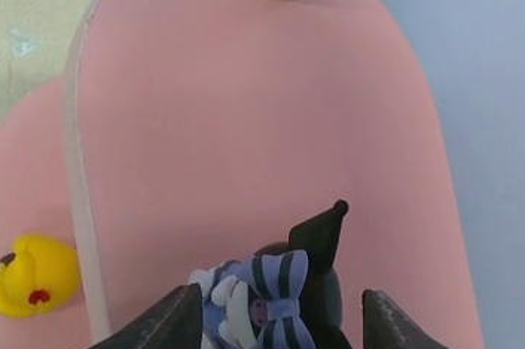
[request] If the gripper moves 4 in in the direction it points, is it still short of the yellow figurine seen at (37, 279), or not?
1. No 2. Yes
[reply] 1
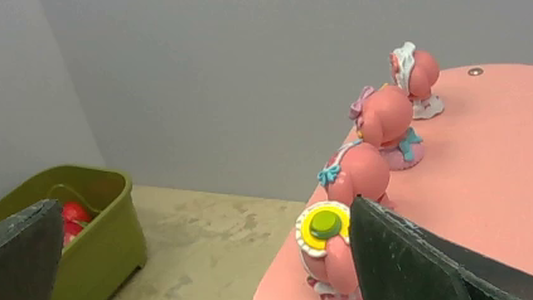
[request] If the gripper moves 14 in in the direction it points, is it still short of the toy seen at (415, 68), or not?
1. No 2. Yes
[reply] 1
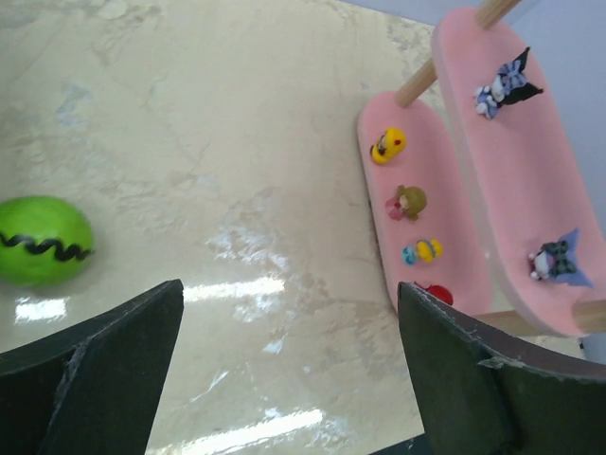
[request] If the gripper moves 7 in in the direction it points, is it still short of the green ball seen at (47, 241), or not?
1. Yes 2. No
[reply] 2
